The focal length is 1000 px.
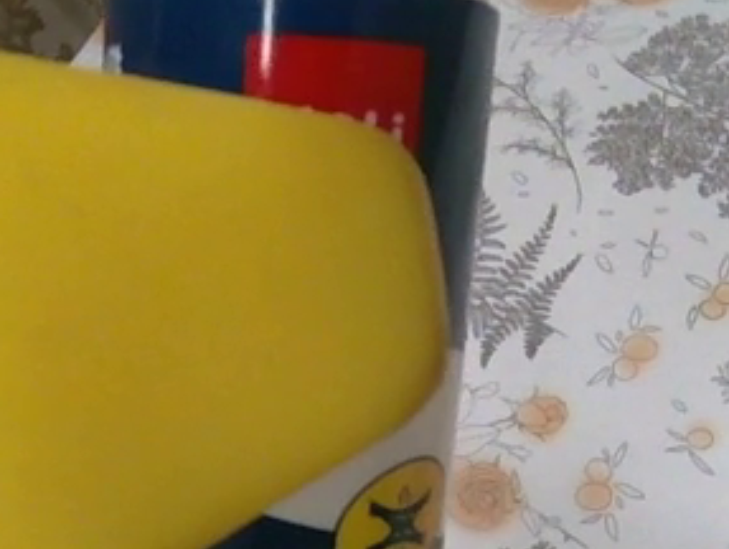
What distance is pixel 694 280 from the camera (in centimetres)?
40.3

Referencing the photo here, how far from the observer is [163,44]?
0.057m

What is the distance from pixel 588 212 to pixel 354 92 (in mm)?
391

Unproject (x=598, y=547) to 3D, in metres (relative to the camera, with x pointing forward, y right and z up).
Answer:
(0.365, 0.084, -0.099)

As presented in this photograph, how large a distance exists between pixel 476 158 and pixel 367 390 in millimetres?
19

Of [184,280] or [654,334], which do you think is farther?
[654,334]

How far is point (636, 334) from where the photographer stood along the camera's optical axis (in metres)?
0.400

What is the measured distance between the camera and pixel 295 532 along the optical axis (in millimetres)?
58

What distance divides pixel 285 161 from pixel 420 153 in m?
0.012

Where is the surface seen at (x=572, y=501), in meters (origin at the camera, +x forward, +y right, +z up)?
(0.376, 0.077, -0.085)

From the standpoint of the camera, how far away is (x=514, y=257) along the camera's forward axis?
0.439 metres

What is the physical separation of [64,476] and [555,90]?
0.452m

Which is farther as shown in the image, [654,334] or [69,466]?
[654,334]

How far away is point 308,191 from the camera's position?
0.049 metres

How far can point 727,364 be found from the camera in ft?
1.252

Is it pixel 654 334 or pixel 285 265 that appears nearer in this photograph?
pixel 285 265

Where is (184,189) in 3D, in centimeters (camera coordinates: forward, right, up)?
(4.5, -0.8, 0.4)

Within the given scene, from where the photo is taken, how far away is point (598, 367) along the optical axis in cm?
39.9

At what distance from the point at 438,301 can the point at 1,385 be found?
2.4 cm

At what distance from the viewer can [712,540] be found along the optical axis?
0.352 m

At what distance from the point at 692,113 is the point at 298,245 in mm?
420
